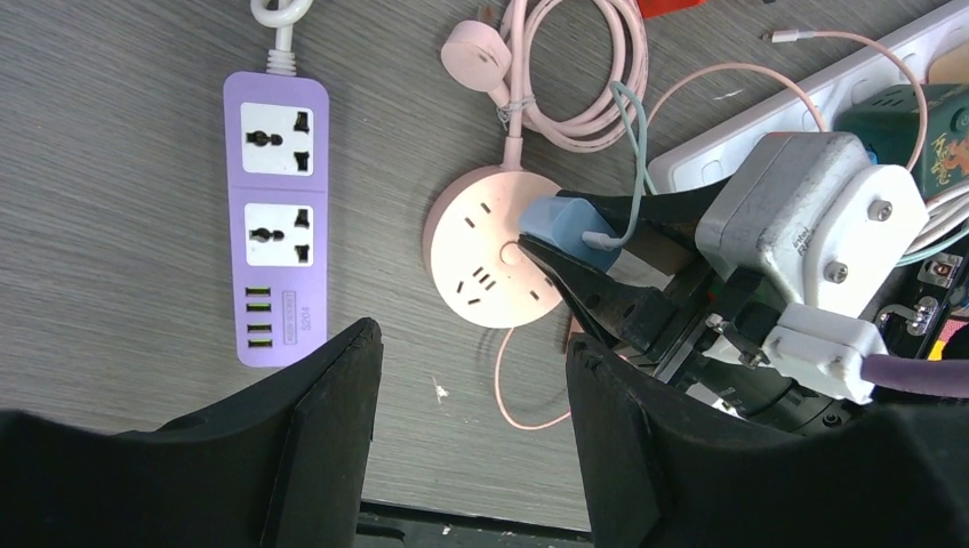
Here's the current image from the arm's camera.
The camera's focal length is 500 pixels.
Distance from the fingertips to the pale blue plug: one hundred sixteen millimetres.
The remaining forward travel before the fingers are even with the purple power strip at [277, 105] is one hundred thirty-eight millimetres.
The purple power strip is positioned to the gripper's left.
